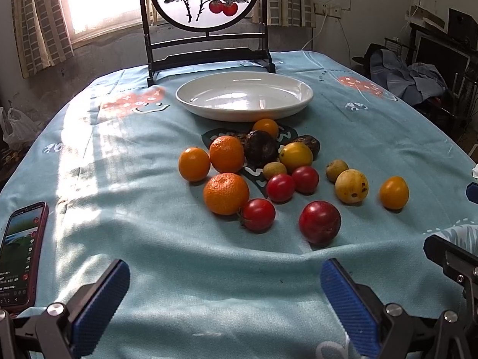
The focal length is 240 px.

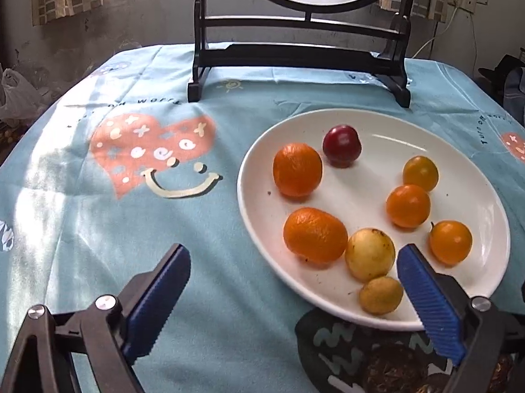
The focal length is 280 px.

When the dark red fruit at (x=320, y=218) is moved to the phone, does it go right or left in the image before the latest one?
left
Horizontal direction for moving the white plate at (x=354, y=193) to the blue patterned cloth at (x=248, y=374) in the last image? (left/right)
left
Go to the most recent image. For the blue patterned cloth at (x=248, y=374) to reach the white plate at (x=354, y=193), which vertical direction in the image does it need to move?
up
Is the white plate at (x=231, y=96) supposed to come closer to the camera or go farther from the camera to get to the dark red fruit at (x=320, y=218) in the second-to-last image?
closer
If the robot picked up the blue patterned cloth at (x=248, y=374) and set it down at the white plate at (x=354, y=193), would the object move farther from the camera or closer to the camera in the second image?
farther
